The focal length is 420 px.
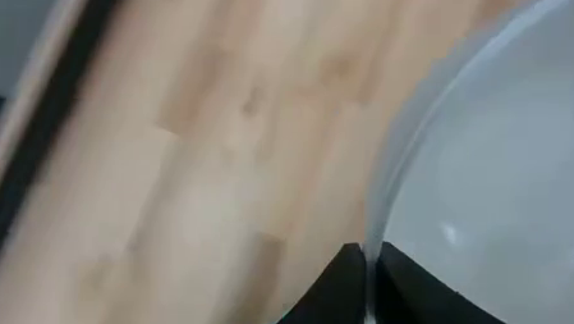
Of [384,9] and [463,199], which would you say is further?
[384,9]

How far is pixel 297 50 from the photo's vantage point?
0.412 m

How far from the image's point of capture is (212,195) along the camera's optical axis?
388 millimetres

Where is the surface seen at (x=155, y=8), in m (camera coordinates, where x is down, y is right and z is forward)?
(-0.143, -0.122, 0.410)

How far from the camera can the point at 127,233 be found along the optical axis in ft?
1.243

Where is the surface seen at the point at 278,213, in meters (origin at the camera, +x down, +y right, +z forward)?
(0.048, -0.008, 0.388)

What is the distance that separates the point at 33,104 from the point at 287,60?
0.739 feet

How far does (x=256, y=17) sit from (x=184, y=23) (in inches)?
2.66

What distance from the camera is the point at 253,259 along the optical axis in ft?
1.249

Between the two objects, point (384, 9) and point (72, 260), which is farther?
point (384, 9)

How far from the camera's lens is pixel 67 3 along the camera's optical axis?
397 mm

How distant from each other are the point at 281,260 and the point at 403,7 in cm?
28.2

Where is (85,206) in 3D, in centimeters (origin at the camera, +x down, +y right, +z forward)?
(4.0, -17.7, 38.1)

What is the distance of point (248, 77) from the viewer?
1.330ft

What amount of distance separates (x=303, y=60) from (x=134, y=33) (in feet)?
0.518

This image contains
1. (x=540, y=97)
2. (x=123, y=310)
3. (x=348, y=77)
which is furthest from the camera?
(x=348, y=77)

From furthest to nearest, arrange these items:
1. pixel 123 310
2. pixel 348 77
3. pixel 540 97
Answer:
pixel 348 77
pixel 123 310
pixel 540 97

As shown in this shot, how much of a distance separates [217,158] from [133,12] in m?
0.157

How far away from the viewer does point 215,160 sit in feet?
1.287

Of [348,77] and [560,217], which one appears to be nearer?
[560,217]

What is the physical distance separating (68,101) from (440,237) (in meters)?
0.365

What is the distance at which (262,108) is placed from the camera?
0.402 metres

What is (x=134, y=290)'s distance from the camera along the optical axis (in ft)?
1.221
